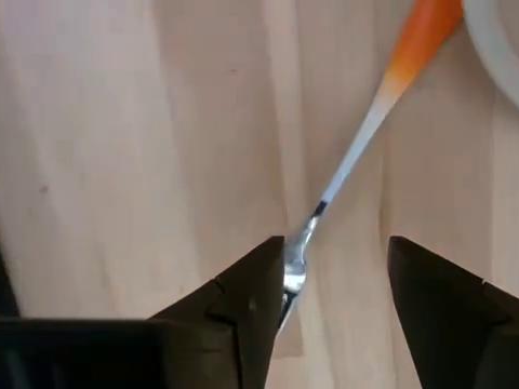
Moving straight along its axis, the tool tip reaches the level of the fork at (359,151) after 58 mm.
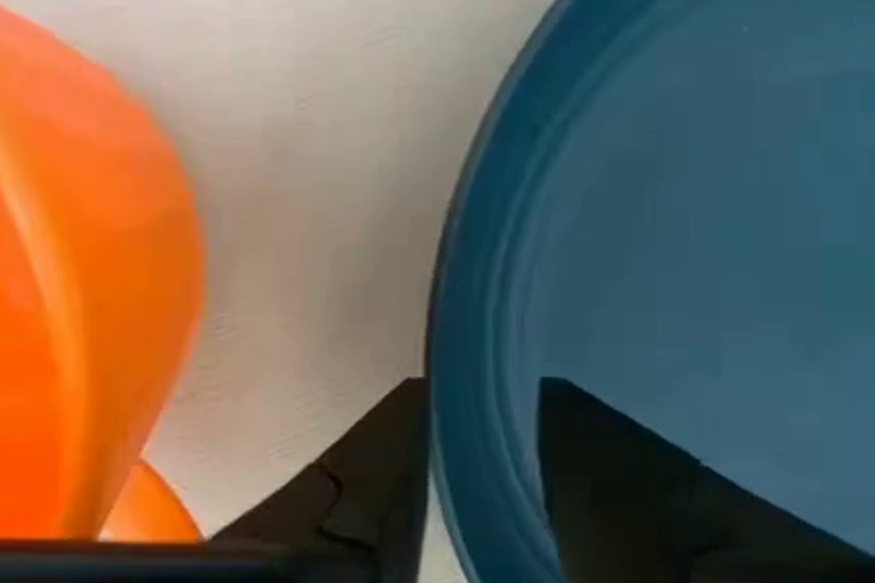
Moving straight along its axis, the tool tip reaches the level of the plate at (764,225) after 29 mm.
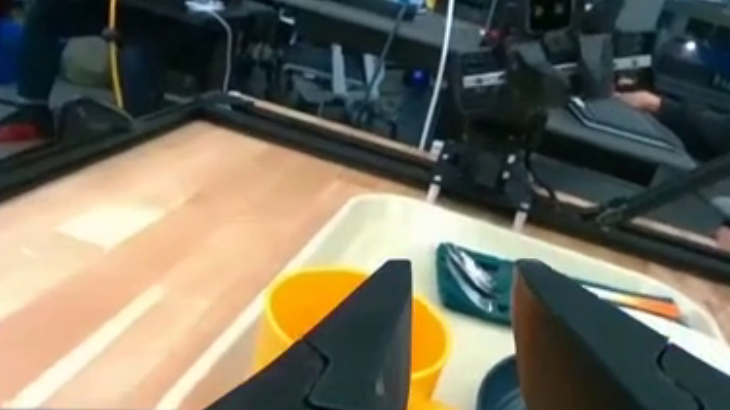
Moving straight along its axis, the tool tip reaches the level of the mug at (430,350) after 150 mm.
